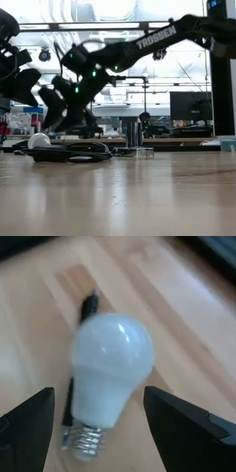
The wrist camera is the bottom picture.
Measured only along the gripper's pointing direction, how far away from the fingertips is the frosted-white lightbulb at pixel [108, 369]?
Looks like 33 millimetres.
